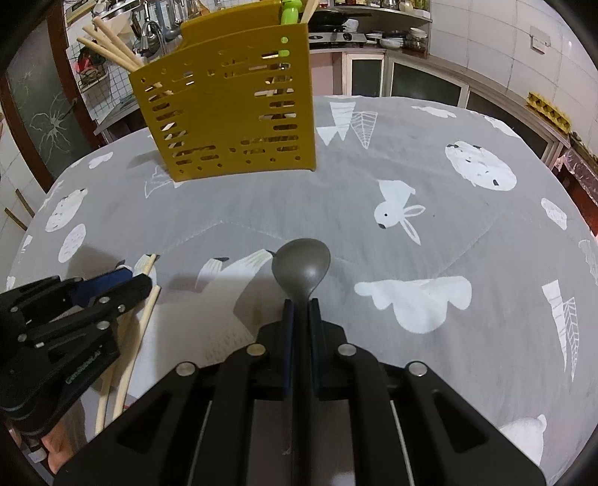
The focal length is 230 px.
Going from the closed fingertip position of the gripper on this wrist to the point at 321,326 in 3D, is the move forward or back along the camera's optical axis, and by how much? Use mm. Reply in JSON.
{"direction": "back", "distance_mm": 35}

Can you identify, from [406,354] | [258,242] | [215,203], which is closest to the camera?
[406,354]

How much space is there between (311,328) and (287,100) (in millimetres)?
157

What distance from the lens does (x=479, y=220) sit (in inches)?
5.92

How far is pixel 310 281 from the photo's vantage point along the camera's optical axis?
0.429 feet

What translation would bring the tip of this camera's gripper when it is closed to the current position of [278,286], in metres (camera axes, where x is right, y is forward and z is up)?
(-0.014, 0.006, 0.012)

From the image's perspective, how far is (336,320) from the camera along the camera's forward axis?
4.74 inches

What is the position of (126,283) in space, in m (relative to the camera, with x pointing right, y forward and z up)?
(-0.115, 0.120, -0.025)

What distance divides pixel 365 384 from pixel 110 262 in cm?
21.8

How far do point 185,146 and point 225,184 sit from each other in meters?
0.055

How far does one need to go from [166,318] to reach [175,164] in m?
0.151

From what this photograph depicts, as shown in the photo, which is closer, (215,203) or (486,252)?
(486,252)

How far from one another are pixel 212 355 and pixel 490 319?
0.173 metres

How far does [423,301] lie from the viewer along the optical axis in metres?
0.121

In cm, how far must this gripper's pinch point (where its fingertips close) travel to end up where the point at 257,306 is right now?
2.6

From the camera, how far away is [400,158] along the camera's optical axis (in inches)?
7.89

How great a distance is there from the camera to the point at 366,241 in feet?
0.489

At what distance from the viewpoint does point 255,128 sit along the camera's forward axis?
0.559 feet

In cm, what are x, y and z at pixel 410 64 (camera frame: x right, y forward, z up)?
(60.1, 84.8, 98.1)

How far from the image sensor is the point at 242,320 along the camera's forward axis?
0.124 m

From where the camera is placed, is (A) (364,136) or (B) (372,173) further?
(A) (364,136)

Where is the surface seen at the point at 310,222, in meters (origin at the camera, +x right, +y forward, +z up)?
(0.008, 0.162, 0.016)

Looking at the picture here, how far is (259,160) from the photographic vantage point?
0.644ft

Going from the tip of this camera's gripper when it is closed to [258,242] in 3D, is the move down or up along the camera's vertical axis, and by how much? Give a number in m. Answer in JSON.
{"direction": "up", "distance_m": 0.039}

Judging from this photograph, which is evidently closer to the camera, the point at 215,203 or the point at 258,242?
the point at 258,242

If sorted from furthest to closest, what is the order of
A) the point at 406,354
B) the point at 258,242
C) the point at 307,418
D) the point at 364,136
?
the point at 364,136, the point at 258,242, the point at 406,354, the point at 307,418

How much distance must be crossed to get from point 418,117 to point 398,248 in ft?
0.756
